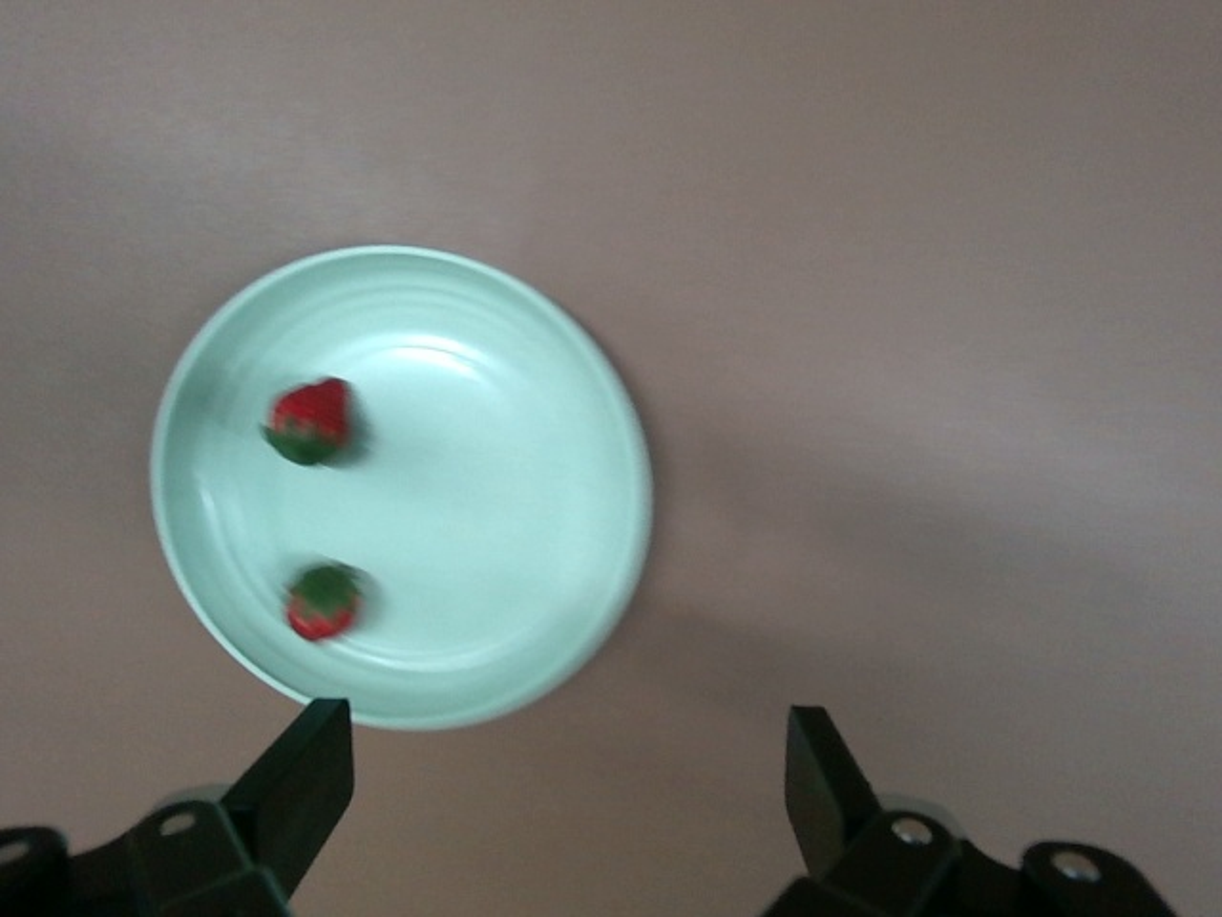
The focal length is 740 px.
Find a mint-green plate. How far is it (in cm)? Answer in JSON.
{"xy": [485, 501], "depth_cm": 31.9}
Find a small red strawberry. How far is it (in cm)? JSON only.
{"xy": [308, 430], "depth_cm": 28.5}
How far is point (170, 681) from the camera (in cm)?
33.8
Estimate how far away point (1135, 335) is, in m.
0.316
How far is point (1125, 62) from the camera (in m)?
0.297
